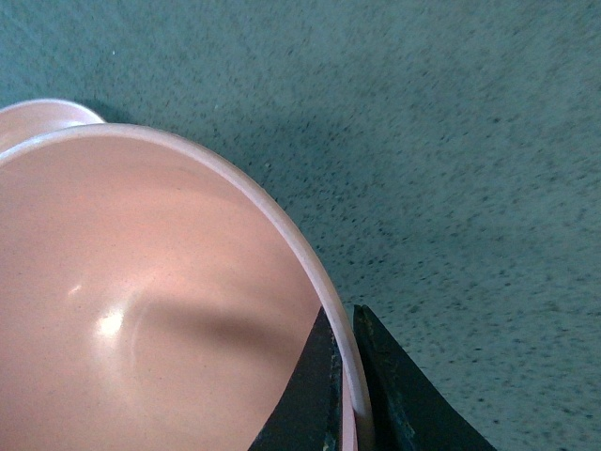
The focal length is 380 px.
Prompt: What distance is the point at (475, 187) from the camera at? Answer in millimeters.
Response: 212 millimeters

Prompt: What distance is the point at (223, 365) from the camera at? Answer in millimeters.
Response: 137 millimeters

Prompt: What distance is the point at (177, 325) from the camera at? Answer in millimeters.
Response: 142 millimeters

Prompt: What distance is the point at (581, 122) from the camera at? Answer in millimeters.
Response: 208 millimeters

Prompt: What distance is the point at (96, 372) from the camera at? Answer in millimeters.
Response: 142 millimeters

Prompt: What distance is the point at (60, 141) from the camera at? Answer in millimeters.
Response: 84 millimeters

